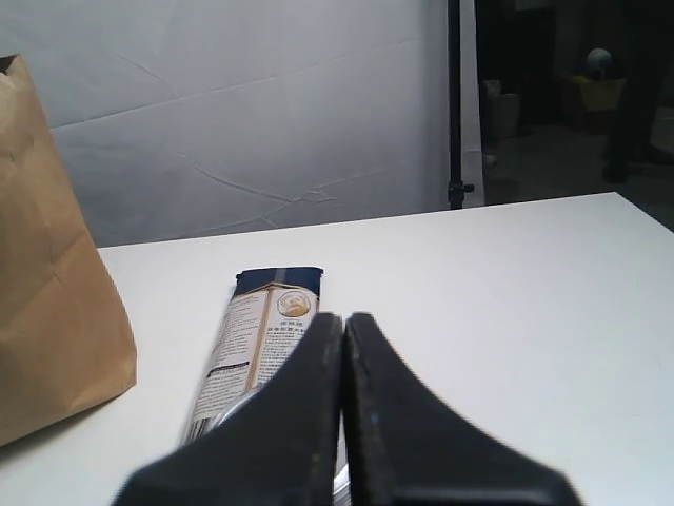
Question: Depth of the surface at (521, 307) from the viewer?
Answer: 504 millimeters

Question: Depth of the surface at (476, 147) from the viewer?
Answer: 976 millimeters

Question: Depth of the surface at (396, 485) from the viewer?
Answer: 52 millimeters

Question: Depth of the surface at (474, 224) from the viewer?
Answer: 684 millimeters

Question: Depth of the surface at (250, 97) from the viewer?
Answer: 924 millimeters

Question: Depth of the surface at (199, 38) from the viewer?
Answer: 883 millimeters

